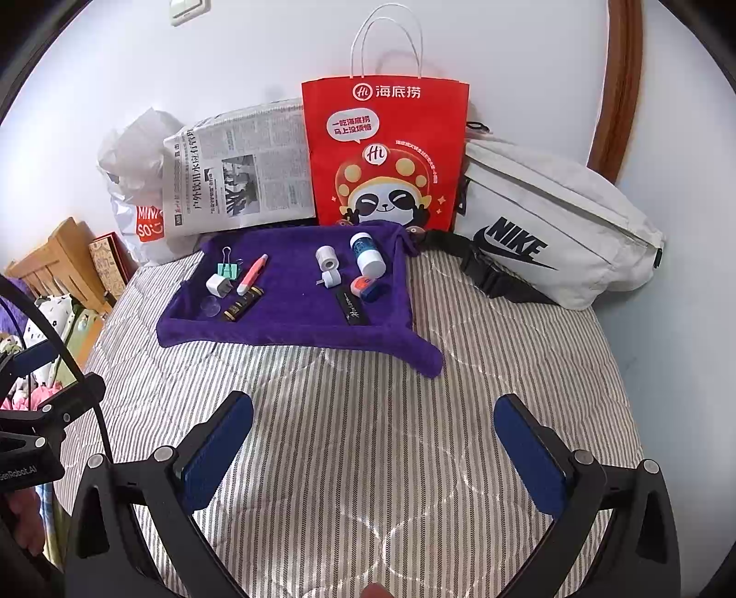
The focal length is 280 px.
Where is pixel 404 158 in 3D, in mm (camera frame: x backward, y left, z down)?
(-367, -43, -223)

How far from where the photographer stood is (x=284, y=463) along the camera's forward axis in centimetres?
24.7

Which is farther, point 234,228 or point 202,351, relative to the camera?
point 234,228

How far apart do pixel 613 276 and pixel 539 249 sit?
0.398ft

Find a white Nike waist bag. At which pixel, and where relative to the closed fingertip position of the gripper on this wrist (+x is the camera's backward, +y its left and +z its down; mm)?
(552, 230), offset (-188, -241, -147)

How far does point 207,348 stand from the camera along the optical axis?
339 mm

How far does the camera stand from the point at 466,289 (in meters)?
0.403

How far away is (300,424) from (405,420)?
11.1cm

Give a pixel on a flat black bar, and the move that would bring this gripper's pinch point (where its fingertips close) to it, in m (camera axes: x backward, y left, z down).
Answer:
(352, 307), offset (-0.230, 0.029, -0.042)

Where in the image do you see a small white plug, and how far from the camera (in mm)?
[331,278], 386 mm

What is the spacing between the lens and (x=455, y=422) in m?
0.273

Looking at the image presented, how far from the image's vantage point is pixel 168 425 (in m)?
0.264

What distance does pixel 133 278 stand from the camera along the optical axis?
1.478 ft

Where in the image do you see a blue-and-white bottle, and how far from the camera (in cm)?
(367, 255), 39.2 cm

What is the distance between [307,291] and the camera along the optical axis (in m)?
0.395

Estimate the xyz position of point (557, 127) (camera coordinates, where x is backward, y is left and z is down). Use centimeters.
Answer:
(-37.2, -35.4, -35.7)

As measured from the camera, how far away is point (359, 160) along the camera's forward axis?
37.5cm

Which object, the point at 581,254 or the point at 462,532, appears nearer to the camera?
the point at 462,532

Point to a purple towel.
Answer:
(285, 318)

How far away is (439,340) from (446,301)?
69 mm

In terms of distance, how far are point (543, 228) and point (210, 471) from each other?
1.369 feet

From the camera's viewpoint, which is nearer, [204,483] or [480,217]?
[204,483]
